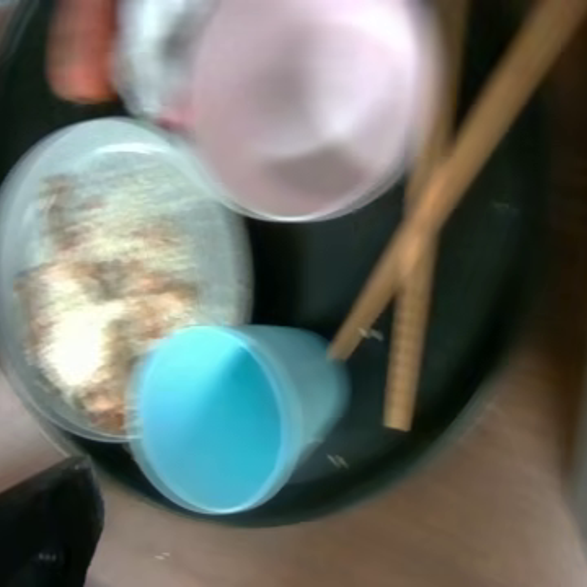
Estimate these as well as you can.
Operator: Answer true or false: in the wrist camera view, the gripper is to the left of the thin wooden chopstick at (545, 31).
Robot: True
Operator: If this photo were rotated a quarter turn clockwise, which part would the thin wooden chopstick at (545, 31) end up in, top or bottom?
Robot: Bottom
